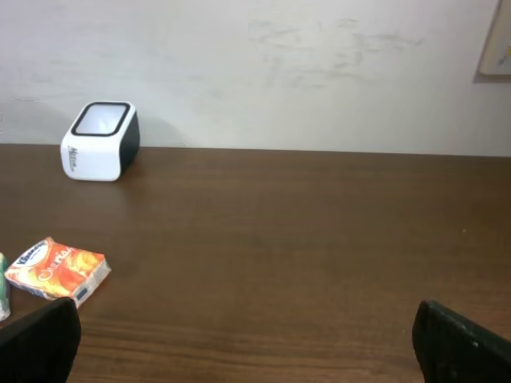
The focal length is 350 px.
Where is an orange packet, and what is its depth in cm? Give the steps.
Position in the image: (58, 270)
Edge pixels: (18, 258), (98, 284)
Apparent span = √((98 - 18)² + (284 - 258)²) = 84 px
True span ≈ 8.1 cm
Distance from the camera = focal length · true span / apparent span = 350 · 8.1 / 84 = 33.8 cm
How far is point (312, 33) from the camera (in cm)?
53.3
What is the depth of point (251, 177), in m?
0.538
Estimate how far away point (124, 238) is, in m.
0.400
